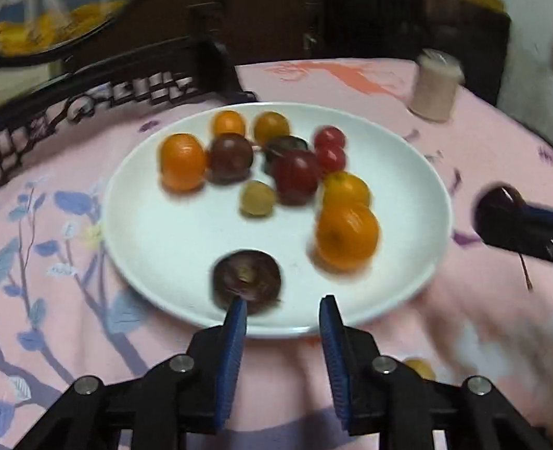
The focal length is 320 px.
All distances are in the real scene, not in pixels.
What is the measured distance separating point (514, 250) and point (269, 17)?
1.076 m

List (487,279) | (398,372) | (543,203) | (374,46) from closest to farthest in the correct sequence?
1. (398,372)
2. (487,279)
3. (543,203)
4. (374,46)

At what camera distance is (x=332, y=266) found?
0.203 m

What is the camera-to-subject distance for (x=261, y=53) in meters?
0.995

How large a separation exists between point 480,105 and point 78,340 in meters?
0.621

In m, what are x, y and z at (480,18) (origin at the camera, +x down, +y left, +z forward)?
(-0.915, -0.904, 0.979)

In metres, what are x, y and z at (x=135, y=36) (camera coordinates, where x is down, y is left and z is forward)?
(-0.609, 0.460, 0.834)

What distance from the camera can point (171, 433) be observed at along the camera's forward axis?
0.183ft

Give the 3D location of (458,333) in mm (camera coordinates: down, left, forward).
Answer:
(71, -117, 174)

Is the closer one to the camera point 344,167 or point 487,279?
point 487,279

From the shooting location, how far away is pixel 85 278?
193mm

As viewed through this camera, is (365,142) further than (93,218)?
Yes

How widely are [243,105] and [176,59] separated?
0.119 metres

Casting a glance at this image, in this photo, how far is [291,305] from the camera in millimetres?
181

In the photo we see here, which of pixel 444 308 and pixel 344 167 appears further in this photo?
pixel 344 167

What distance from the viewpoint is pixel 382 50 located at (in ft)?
3.310

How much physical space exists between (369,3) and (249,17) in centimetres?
41.4

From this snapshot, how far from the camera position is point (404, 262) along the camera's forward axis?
19.9 centimetres

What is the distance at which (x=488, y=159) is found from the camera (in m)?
0.323

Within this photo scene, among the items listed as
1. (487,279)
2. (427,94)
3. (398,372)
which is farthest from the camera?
(427,94)

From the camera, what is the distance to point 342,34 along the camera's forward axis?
3.073 feet

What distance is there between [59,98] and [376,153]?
33.1 cm

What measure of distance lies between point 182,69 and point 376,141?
0.818 ft
